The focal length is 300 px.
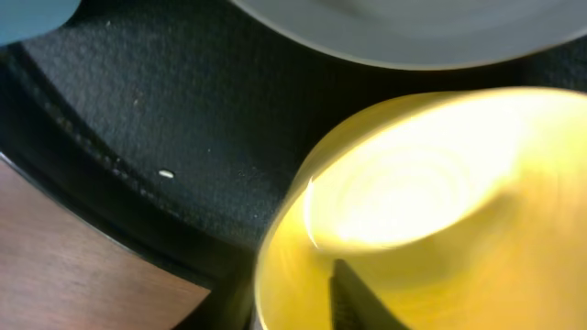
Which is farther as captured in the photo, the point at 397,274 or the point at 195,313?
the point at 397,274

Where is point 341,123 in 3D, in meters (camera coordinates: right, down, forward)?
(0.020, -0.017, 0.120)

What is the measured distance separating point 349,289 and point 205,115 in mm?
87

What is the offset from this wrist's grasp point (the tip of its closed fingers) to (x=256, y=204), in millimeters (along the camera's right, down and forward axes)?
(-16, -16, 48)

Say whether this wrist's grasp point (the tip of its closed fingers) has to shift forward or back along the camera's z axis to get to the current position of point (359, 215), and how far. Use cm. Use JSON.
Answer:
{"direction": "forward", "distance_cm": 3.7}

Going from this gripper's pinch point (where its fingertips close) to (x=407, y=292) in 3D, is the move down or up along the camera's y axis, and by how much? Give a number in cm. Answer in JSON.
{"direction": "down", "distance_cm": 2.5}

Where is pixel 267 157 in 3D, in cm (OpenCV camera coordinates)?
(-1.0, -0.3, 13.1)

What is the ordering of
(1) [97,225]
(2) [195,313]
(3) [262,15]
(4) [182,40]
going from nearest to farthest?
1. (2) [195,313]
2. (3) [262,15]
3. (4) [182,40]
4. (1) [97,225]

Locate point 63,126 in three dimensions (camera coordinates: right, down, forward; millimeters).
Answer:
(-100, -17, 129)

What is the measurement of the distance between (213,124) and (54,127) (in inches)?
2.74

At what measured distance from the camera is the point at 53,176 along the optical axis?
0.13 meters

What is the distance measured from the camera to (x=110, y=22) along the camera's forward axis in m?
0.11

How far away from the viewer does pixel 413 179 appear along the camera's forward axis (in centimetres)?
12.2

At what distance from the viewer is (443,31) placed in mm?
98

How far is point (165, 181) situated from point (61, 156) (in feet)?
0.14

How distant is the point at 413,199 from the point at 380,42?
0.218 feet

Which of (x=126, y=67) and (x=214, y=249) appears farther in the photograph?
(x=214, y=249)

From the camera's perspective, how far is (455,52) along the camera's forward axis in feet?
0.32

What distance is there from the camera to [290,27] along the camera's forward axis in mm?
92

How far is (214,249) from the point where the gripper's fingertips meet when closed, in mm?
70

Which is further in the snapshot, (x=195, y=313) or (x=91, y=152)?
(x=91, y=152)

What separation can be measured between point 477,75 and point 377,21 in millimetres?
44

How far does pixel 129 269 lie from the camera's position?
176 millimetres

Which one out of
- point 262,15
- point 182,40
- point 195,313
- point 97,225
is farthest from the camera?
point 97,225

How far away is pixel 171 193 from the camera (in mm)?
144

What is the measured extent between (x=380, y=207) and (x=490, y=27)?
7.6 cm

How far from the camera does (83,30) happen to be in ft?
0.37
